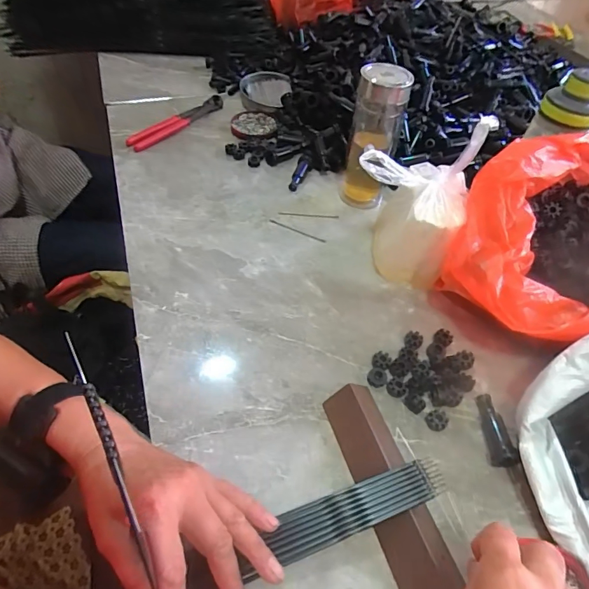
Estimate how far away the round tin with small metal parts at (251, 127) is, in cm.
72.5
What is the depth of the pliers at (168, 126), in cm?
71.7
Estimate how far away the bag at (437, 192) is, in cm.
48.8
